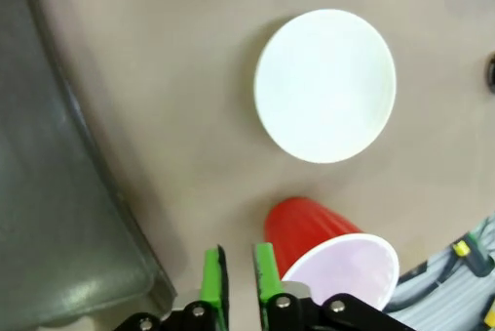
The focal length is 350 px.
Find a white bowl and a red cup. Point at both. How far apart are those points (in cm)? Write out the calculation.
White bowl: at (324, 81), depth ≈ 28.9 cm
Red cup: at (298, 225), depth ≈ 26.6 cm
Gap across the image ≈ 11.9 cm
Depth gap = 28.9 - 26.6 = 2.3 cm
Total distance = sqrt(gap across the image^2 + depth gap^2) = sqrt(11.9^2 + 2.3^2) = 12.1 cm
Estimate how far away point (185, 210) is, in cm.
31.0
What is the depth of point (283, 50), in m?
0.273
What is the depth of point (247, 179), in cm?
31.6
